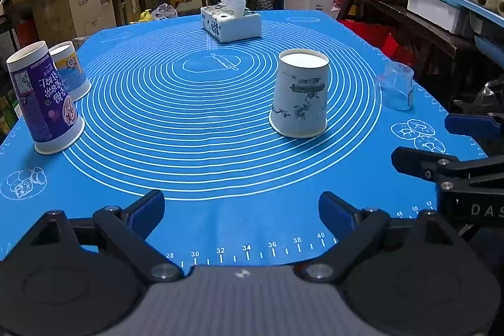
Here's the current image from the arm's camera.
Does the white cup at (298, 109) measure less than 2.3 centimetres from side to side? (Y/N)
N
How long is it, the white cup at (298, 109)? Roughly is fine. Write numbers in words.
Ten centimetres
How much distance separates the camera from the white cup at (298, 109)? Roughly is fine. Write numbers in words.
Twenty-seven centimetres
